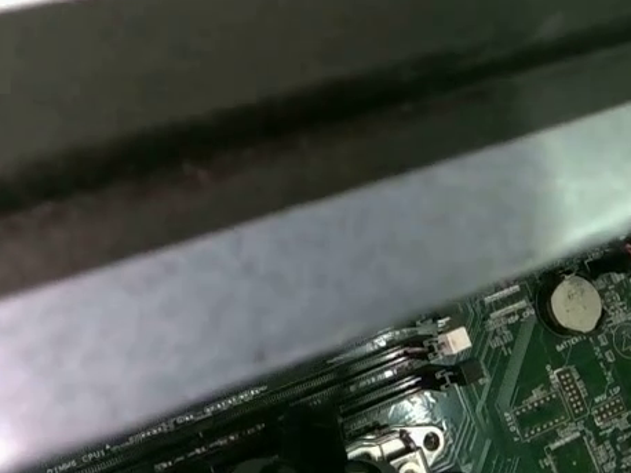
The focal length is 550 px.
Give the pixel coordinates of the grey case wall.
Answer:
(252, 257)

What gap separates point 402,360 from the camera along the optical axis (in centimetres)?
17.8

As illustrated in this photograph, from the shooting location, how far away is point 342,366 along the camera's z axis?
0.577ft

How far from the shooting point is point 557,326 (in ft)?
0.641

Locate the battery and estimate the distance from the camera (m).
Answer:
[568,301], 0.195 m

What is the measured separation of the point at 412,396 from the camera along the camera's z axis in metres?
0.180

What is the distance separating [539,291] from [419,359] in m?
0.055

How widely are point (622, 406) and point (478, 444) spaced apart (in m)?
0.058

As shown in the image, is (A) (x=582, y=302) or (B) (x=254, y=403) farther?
(A) (x=582, y=302)

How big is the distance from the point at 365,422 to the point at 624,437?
95mm

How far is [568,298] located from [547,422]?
0.043 meters

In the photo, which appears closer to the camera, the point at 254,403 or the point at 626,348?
the point at 254,403

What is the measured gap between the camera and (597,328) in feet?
0.659

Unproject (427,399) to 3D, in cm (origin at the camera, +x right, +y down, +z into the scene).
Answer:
(3.6, 5.3, 18.1)

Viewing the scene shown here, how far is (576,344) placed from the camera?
0.200m

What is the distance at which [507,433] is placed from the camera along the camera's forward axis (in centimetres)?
18.7

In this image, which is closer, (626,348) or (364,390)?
(364,390)

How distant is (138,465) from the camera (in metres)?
0.155

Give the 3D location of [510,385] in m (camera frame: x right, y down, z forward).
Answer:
(0.066, 0.050, 0.191)
